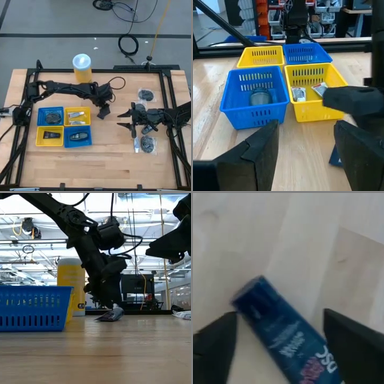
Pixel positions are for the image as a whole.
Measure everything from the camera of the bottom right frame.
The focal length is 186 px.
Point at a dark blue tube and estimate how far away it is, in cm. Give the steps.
Pixel: (284, 334)
Opposite edges: (268, 352), (308, 323)
Size in pixels = sqrt((308 - 268)^2 + (352 - 323)^2) = 49 px
True size: about 2.9 cm
Distance from the camera = focal length * true size / size in pixels = 186 * 2.9 / 49 = 11.0 cm
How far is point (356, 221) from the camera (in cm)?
14.9
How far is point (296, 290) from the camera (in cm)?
13.7
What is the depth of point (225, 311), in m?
0.13
